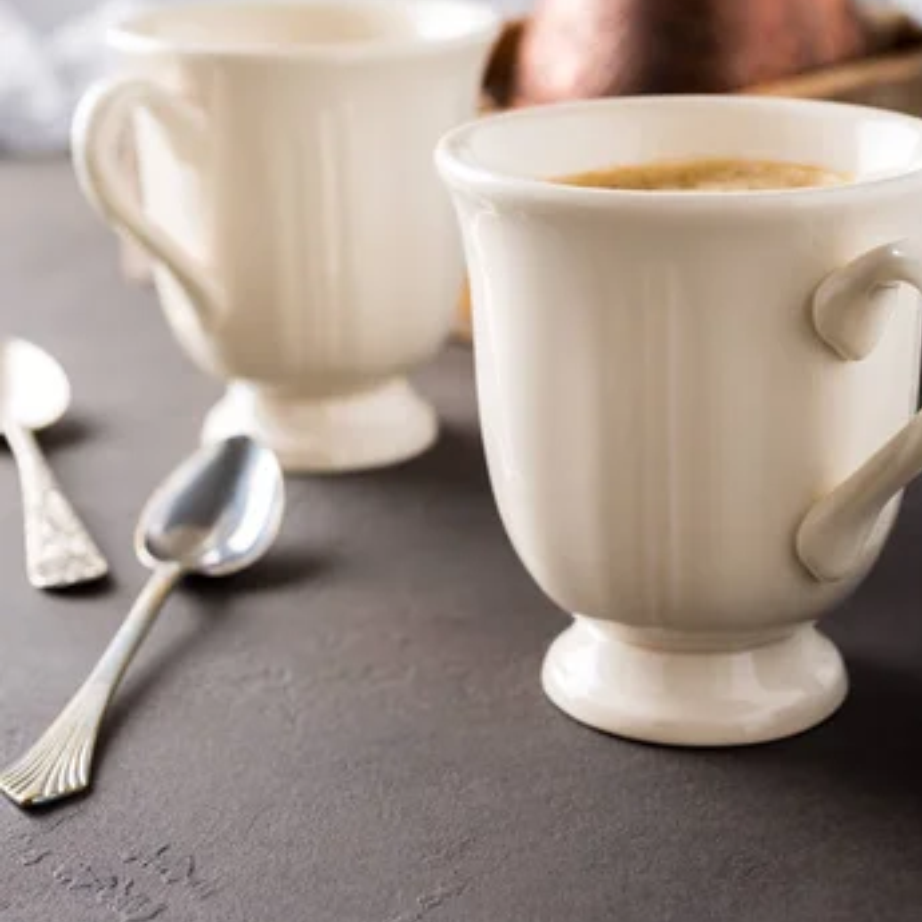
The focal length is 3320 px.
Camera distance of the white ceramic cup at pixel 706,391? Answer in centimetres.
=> 53.4
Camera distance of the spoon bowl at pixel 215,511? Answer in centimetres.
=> 63.0
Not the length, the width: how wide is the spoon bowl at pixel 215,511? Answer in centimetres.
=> 3.1
